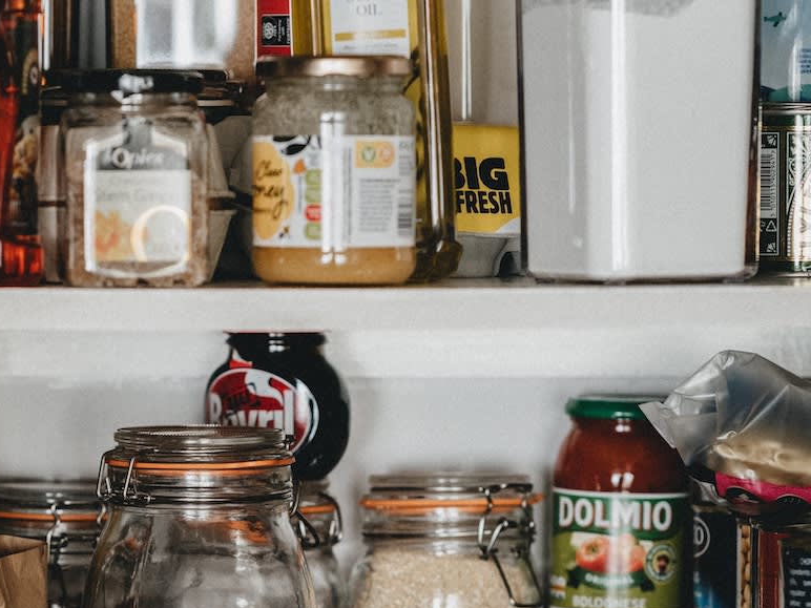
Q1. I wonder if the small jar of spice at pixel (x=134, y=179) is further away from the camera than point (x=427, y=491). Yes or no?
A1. no

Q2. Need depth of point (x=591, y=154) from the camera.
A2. 1.21 meters

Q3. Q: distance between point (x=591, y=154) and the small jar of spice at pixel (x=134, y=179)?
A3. 0.24 meters

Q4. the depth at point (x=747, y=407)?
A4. 1.28 meters

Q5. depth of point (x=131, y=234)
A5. 1.20 meters

